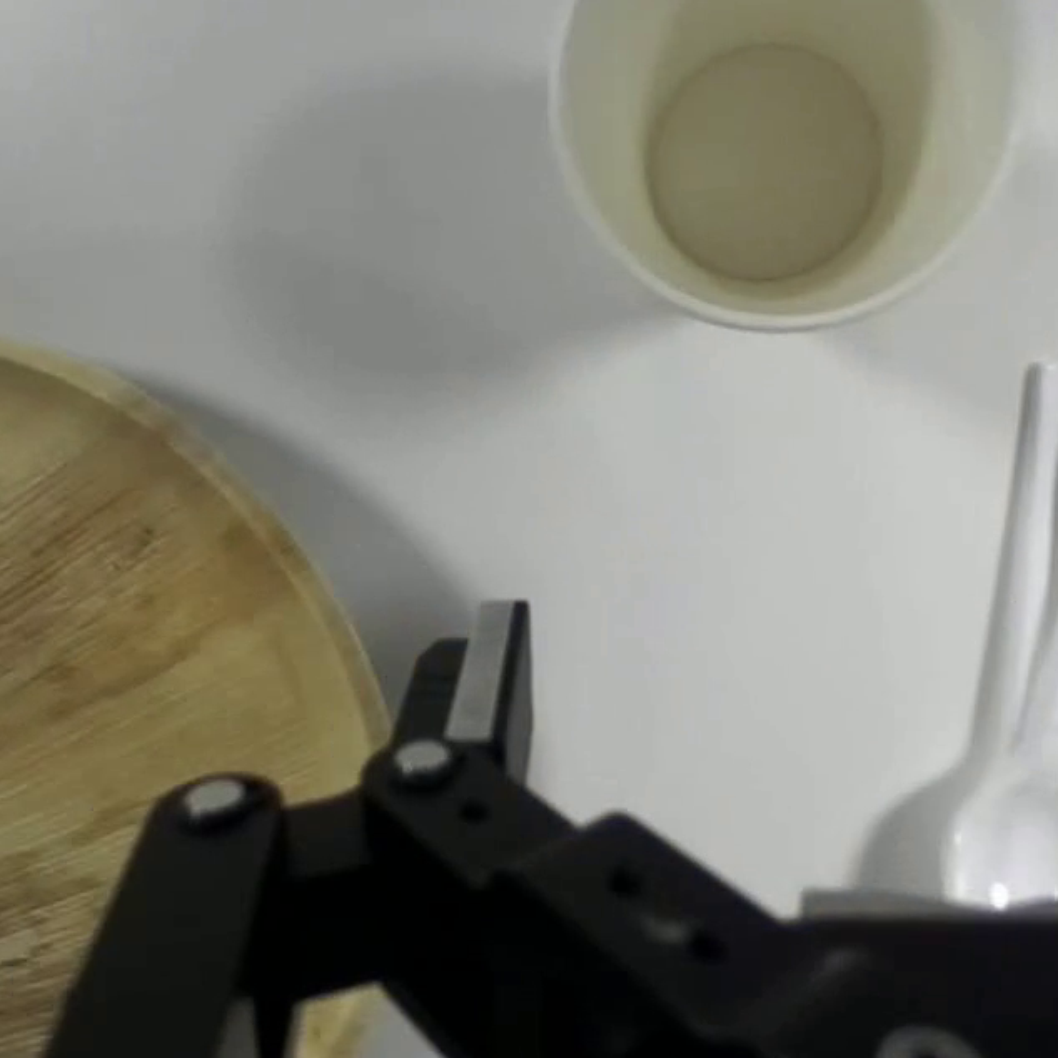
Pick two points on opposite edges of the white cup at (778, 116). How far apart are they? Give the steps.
Physical size ≈ 7.6 cm
Edges: (551, 116), (1012, 116)
Size in the image = 1012 - 551 = 461 px
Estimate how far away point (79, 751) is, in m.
0.32
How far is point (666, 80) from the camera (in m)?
0.26
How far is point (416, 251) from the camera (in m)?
0.30
